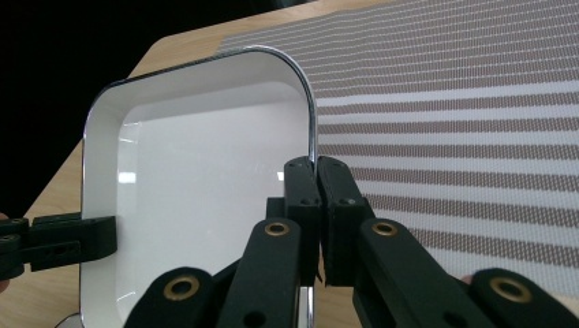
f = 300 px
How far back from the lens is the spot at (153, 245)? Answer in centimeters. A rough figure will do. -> Roughly 17 centimetres
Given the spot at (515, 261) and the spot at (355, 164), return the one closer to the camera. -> The spot at (515, 261)
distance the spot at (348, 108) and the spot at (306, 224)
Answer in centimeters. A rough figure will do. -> Roughly 21 centimetres
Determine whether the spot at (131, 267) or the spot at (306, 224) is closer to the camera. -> The spot at (306, 224)
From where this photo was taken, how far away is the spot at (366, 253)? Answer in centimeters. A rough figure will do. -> Roughly 7 centimetres
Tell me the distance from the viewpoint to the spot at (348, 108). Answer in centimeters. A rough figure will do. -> Roughly 27 centimetres
